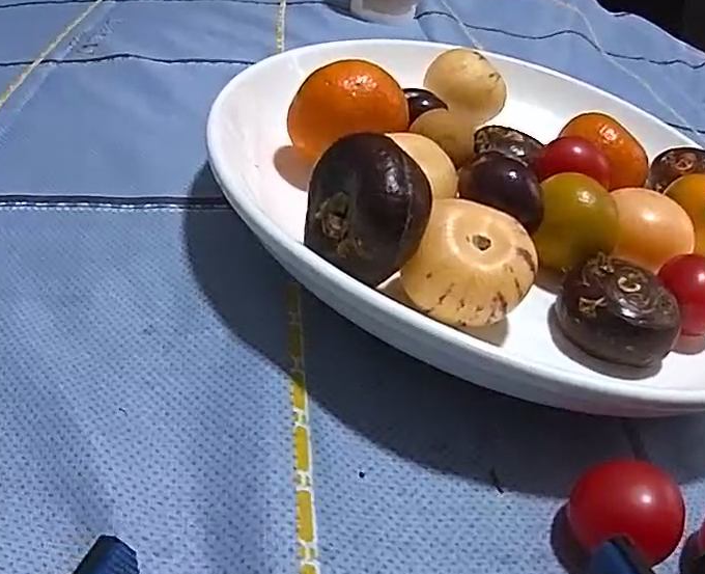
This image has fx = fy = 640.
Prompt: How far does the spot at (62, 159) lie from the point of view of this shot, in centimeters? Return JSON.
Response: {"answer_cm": 26.3}

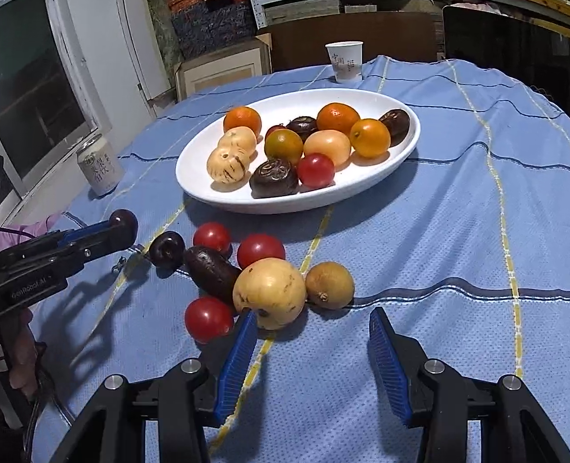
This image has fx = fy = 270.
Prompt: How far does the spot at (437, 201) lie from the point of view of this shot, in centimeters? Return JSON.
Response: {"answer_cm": 18.9}

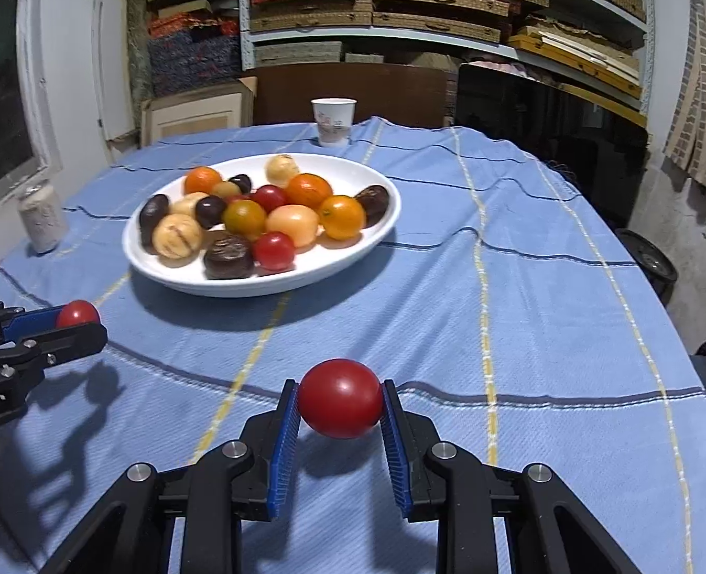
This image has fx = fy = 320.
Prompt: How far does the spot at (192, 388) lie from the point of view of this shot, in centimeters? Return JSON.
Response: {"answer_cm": 16.6}

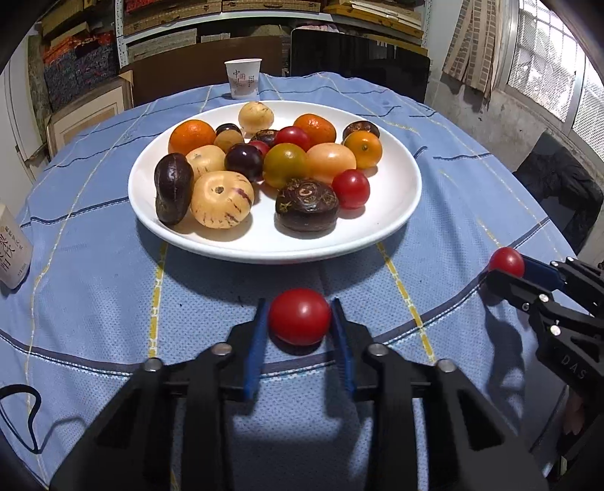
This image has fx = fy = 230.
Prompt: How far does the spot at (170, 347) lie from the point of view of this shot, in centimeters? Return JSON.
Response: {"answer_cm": 10.8}

